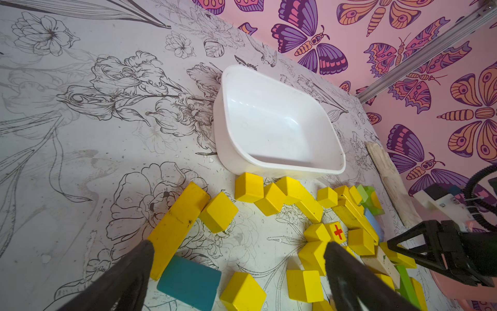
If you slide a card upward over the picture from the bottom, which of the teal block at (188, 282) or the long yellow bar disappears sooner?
the teal block

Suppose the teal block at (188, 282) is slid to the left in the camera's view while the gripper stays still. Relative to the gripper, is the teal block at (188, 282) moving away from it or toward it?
away from it

